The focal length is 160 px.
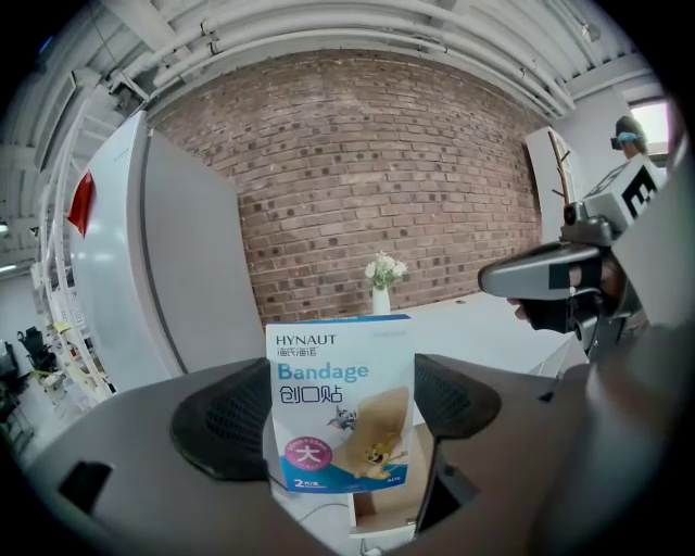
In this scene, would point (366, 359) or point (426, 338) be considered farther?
point (426, 338)

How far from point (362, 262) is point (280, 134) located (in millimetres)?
821

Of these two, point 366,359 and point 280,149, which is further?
point 280,149

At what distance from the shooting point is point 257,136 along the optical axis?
2.160 feet

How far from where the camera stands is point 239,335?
1.849 ft

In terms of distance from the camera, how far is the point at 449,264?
86.6cm

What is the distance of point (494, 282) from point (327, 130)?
38.87 inches

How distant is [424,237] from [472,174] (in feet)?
1.895

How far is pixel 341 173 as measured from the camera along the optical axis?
0.736 m

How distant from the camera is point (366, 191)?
76.2 centimetres

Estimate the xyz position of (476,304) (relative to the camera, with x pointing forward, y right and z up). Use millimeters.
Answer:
(755, 714, -151)

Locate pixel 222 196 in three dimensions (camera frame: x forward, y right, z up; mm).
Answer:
(535, -506, 332)

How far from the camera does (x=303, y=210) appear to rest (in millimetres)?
756

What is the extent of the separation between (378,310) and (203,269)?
0.670 metres

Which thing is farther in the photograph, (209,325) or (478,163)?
(478,163)

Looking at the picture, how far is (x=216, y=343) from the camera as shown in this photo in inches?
16.60

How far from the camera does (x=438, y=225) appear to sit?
2.691 feet

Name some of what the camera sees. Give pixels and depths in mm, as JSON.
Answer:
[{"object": "small blue-and-white bandage box", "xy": [327, 353], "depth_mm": 76}]
